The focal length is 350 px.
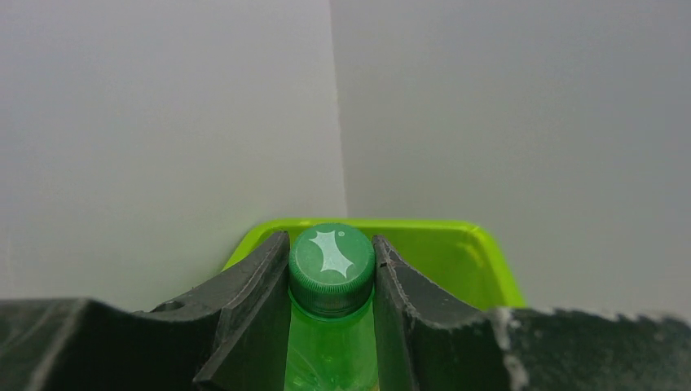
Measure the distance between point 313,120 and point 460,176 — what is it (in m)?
0.236

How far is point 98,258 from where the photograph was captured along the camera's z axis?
301 mm

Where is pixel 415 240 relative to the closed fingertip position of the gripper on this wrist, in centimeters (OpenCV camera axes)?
(9.4, 3.4, 29.0)

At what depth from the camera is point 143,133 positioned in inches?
12.31

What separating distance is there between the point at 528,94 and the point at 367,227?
0.259m

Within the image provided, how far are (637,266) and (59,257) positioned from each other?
63.4 centimetres

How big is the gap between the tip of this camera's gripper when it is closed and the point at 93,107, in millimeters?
245

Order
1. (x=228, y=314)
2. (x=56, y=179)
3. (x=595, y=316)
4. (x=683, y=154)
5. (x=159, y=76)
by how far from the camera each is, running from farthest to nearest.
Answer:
(x=683, y=154) → (x=159, y=76) → (x=56, y=179) → (x=228, y=314) → (x=595, y=316)

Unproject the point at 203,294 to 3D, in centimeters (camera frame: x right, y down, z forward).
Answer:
(-3.3, 2.2, 8.2)

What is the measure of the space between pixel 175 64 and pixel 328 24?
10.66 inches

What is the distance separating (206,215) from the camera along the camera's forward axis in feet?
1.289

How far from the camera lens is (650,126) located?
1.266ft

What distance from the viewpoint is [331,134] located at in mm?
579

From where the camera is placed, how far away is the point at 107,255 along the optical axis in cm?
30.7

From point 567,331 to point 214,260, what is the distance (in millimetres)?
426

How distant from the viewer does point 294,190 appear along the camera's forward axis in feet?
1.721

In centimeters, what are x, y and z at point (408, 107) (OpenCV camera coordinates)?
(9.6, -13.7, 52.2)

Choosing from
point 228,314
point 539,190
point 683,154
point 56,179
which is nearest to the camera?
point 228,314

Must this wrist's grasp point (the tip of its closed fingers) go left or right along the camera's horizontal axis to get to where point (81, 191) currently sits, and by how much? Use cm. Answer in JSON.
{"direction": "left", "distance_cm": 20.4}

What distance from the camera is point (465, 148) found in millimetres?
506

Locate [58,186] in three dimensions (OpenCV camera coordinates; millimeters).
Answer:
(-216, -11, 264)

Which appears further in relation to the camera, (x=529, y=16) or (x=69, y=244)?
(x=529, y=16)

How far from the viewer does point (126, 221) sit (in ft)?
1.036

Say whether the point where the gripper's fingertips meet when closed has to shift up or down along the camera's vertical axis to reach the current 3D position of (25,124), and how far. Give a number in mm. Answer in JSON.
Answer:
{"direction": "up", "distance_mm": 69}

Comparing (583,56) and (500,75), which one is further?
(500,75)

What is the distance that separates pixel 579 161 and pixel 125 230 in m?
0.513
